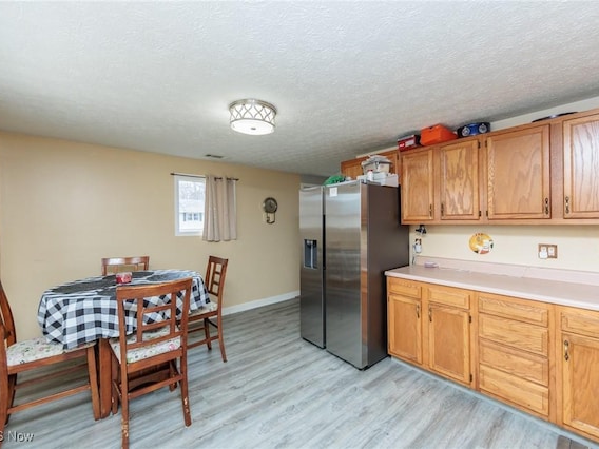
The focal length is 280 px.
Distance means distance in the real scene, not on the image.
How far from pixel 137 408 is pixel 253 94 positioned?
8.28 ft

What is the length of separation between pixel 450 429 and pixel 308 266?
6.28 ft

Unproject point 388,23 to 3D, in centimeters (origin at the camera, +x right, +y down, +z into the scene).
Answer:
(42, -93, 126)

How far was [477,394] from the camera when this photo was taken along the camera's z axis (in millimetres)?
2183

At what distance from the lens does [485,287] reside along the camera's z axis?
2047 millimetres

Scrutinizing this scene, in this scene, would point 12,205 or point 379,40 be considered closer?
point 379,40

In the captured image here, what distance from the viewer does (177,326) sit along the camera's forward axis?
2225 mm

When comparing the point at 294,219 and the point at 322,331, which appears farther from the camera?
the point at 294,219

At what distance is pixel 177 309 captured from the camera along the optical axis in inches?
90.5

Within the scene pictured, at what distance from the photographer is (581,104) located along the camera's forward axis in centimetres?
203

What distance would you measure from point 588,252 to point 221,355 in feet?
11.0

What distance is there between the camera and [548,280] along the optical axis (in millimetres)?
2153

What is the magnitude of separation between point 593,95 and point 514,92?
64 cm

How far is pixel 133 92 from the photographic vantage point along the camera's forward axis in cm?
199

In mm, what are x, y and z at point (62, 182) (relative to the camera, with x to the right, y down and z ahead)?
(-2624, -463, 3219)

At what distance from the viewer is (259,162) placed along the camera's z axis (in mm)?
4332

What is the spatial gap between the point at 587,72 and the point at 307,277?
2.83 metres

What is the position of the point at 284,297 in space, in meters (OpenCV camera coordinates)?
(-0.26, 1.35, 5.13)

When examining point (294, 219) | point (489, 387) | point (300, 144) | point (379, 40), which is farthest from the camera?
point (294, 219)

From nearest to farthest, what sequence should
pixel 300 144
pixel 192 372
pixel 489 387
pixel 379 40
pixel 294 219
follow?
pixel 379 40, pixel 489 387, pixel 192 372, pixel 300 144, pixel 294 219

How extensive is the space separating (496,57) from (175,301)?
8.16 feet

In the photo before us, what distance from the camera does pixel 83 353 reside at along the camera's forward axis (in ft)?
6.86

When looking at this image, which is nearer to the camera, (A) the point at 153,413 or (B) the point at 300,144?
(A) the point at 153,413
